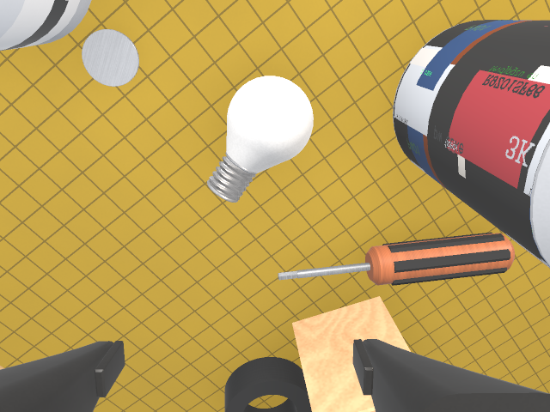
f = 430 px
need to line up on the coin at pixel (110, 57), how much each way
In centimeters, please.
It needs 5.9 centimeters to the left and 9.2 centimeters up.

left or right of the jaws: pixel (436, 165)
Confirmed: right.

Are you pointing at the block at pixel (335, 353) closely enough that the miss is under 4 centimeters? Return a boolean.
False

